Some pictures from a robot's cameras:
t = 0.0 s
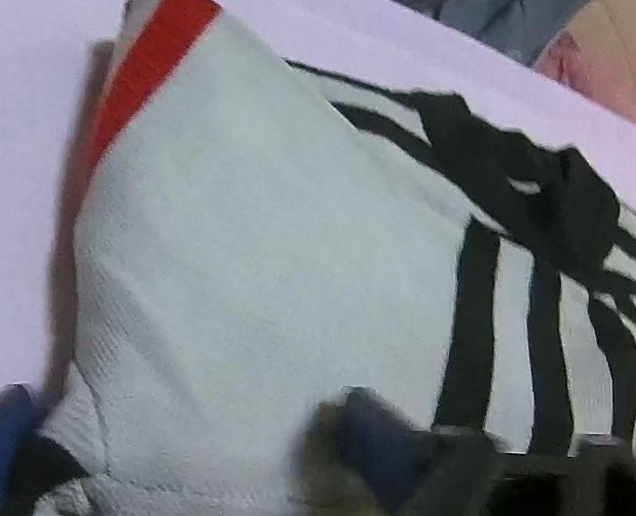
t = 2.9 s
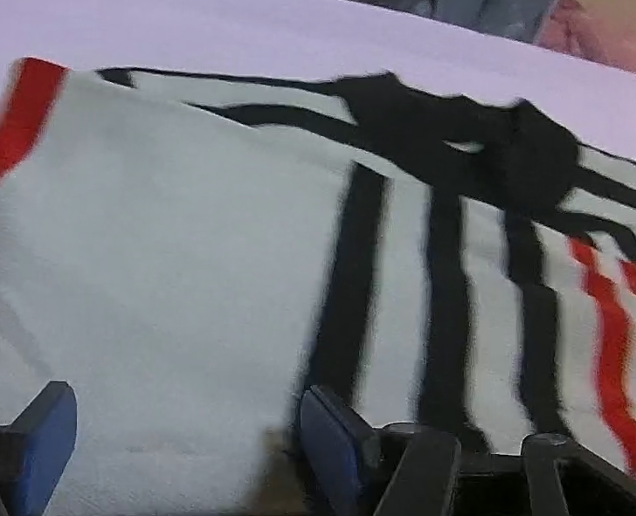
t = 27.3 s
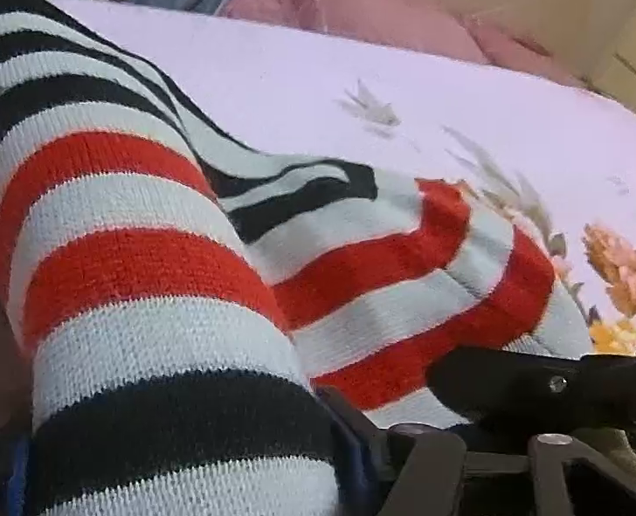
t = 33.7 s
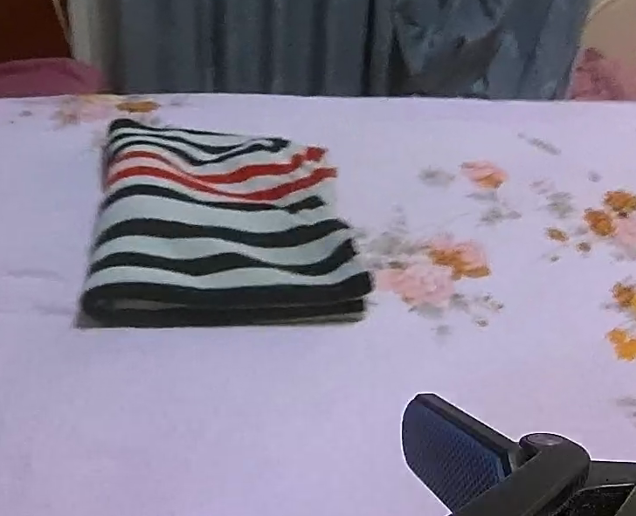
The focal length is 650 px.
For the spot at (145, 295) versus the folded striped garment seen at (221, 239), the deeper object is the folded striped garment seen at (221, 239).
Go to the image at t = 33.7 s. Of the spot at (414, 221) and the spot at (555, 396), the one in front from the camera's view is the spot at (555, 396).
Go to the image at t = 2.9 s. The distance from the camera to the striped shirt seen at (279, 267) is 22.1 cm.
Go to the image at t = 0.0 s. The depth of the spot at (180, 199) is 16.3 cm.
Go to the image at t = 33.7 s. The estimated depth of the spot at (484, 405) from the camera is 42.5 cm.
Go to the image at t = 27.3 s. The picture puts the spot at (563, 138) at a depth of 63.3 cm.
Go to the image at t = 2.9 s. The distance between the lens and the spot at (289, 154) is 26.4 cm.
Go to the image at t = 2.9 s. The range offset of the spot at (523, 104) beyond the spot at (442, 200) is 10.6 cm.
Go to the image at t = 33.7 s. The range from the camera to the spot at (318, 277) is 51.0 cm.
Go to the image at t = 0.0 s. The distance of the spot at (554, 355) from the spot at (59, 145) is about 18.2 cm.
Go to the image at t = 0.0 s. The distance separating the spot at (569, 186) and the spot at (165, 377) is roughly 28.7 cm.
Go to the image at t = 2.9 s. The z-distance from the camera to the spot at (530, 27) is 140.6 cm.
